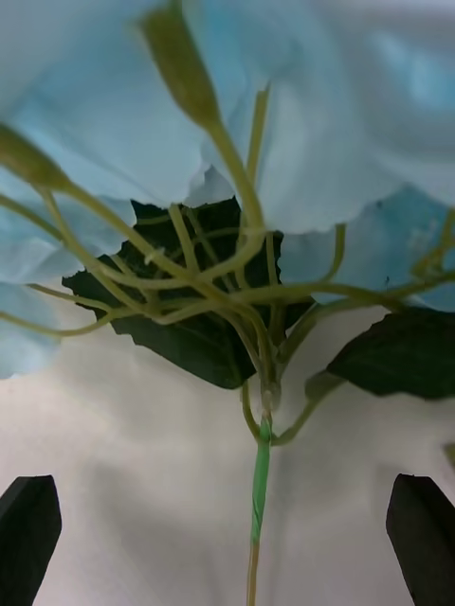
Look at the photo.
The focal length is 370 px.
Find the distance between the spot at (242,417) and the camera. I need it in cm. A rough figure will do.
Approx. 12 centimeters
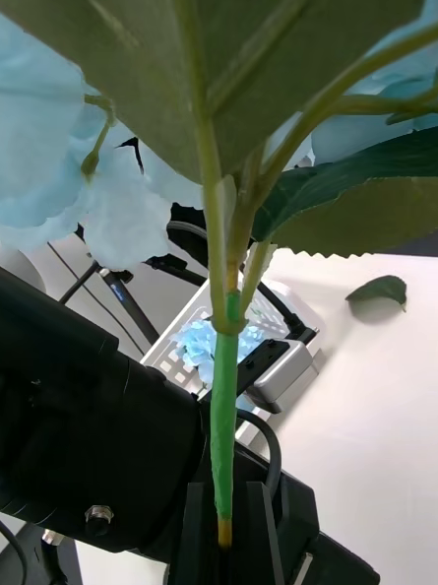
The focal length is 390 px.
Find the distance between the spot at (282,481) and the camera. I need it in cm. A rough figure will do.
Approx. 19 centimeters
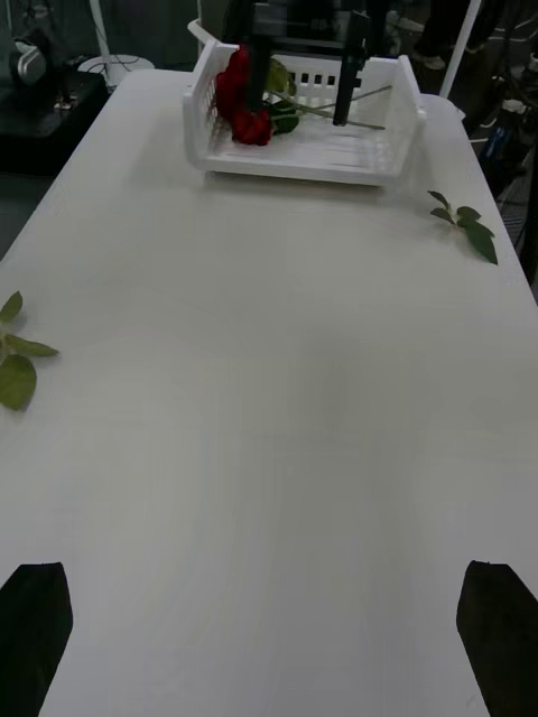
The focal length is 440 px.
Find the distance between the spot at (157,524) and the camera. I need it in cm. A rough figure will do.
Approx. 39 centimeters
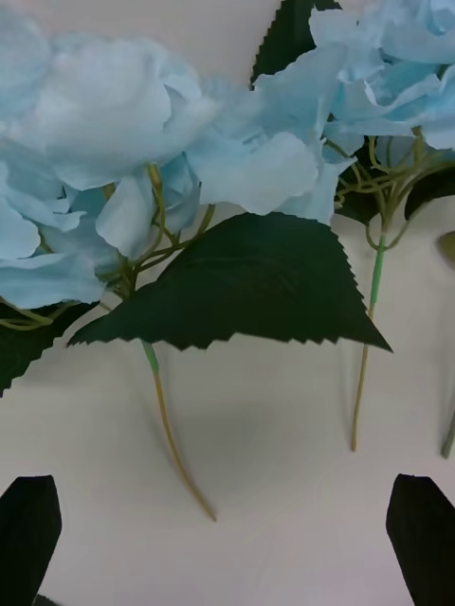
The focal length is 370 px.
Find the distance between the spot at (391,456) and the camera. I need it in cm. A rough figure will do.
Approx. 30 centimeters
